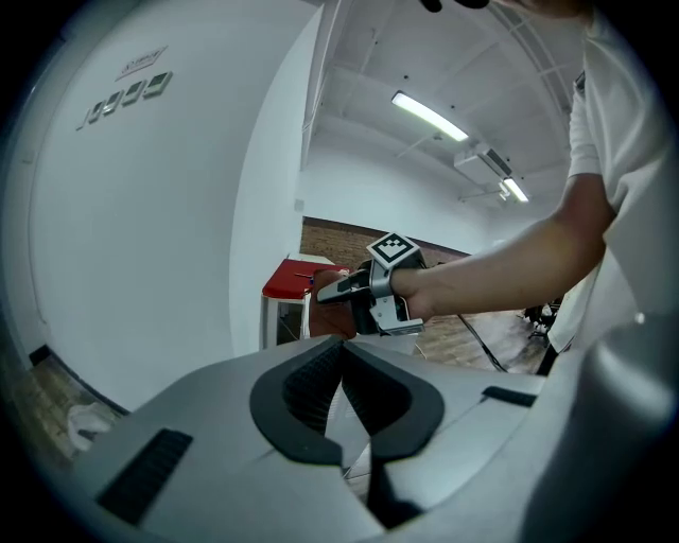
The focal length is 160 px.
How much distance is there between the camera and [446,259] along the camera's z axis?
3522 millimetres

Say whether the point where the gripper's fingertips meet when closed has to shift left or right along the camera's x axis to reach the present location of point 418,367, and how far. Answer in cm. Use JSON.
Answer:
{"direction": "right", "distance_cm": 2.8}

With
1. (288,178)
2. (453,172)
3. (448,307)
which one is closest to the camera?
(448,307)

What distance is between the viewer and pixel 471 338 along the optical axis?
1.877 m

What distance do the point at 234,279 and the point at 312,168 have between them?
269.1cm

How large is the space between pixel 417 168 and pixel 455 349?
11.071ft

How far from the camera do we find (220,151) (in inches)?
9.99

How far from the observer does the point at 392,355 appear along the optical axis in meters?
0.080

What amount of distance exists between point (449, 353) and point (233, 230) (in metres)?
2.259

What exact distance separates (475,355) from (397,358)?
2.435 m

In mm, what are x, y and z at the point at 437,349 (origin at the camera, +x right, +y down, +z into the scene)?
(1168, 1003, 1623)

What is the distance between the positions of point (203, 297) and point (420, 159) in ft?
12.704

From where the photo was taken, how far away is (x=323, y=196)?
2.564 metres

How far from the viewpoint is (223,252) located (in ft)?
0.971

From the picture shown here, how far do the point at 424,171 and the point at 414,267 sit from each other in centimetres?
381.4

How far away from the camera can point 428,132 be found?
6.479ft

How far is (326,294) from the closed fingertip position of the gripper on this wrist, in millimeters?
161

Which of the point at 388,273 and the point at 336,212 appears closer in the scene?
the point at 388,273

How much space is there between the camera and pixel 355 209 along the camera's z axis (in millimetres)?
2738

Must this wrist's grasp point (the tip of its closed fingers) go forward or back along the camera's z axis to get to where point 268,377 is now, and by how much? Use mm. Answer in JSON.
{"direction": "back", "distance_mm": 56}

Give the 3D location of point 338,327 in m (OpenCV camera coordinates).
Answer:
(-0.002, 0.103, 0.259)

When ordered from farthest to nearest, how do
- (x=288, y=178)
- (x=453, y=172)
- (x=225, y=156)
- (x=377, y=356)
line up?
(x=453, y=172), (x=288, y=178), (x=225, y=156), (x=377, y=356)

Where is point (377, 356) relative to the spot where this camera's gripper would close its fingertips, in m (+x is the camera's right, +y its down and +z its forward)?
(0.012, -0.004, -0.031)

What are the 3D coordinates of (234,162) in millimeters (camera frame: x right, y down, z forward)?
(-223, -219, 270)

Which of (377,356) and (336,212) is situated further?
(336,212)

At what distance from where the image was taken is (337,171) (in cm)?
254.9

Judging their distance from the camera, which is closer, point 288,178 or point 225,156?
point 225,156
